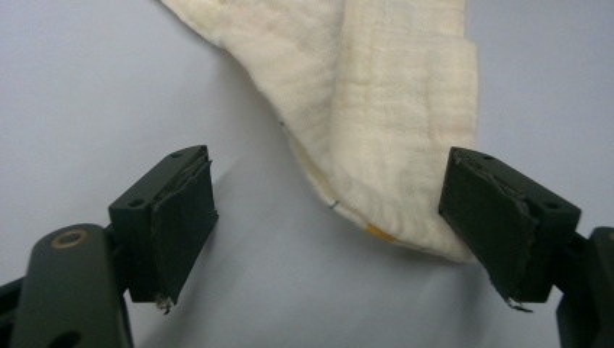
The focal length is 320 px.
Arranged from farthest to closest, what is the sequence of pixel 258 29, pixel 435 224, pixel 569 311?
pixel 258 29, pixel 435 224, pixel 569 311

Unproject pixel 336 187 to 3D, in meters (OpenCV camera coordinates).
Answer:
(0.009, 0.004, 0.091)

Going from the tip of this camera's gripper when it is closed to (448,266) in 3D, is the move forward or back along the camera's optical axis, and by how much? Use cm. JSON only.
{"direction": "back", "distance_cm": 2.1}

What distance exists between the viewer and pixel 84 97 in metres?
0.122

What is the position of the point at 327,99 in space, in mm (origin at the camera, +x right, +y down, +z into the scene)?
(7, -25, 105)

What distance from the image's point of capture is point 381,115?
0.107 m

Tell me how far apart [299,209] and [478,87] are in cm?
8.8

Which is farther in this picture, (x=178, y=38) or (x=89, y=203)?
(x=178, y=38)

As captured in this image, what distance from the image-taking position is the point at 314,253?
0.100 m

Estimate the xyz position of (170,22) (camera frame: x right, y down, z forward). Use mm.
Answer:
(-63, -70, 144)

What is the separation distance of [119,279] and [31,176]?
0.240ft

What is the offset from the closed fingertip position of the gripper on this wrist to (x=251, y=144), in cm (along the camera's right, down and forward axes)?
(-3.1, -1.3, 0.6)

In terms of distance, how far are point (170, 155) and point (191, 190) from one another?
0.046ft

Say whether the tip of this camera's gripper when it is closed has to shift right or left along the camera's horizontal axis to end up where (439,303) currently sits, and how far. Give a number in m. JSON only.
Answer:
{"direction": "right", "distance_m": 0.030}

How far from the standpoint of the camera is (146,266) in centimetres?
6.5

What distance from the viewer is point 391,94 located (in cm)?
11.2

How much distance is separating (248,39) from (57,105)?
0.078m

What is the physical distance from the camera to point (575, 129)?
12.4 cm

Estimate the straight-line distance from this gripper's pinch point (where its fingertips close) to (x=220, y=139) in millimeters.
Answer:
45

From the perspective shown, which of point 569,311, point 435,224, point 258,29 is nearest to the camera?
point 569,311

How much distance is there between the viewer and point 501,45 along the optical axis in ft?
0.469

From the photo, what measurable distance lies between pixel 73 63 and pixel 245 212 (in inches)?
3.93

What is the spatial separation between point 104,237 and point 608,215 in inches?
6.01

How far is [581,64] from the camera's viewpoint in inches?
5.48

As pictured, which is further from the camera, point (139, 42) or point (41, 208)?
point (139, 42)

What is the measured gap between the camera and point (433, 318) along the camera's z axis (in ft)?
0.300

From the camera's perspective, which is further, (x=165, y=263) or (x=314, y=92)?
(x=314, y=92)
